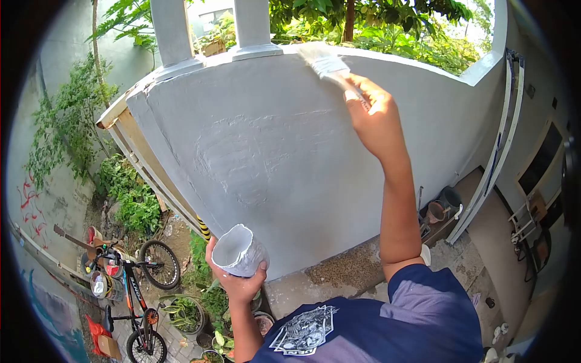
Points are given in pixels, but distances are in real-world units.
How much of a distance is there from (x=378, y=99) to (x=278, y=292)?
4.954 feet

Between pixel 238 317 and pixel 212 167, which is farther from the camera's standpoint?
pixel 212 167

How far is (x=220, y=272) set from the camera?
30.8cm

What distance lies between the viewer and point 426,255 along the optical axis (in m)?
1.390

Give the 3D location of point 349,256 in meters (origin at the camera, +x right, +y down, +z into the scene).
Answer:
(0.506, 0.647, 1.514)

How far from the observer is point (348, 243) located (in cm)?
149.0

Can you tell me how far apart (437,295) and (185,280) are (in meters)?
1.870

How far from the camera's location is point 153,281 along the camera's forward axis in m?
1.048

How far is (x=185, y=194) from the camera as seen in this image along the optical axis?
41.6cm

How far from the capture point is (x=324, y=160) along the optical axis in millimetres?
563

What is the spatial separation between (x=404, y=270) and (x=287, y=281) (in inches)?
52.06

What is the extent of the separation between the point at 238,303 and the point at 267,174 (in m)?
0.335

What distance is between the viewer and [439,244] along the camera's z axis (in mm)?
1470

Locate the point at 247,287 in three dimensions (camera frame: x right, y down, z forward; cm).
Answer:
(-8.7, 20.1, 31.6)

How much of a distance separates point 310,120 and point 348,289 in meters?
1.441

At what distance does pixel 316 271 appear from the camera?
1432 millimetres

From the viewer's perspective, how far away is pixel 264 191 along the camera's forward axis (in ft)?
1.805

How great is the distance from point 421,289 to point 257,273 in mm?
288

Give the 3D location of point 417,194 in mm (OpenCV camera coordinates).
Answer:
(951, 82, 1176)
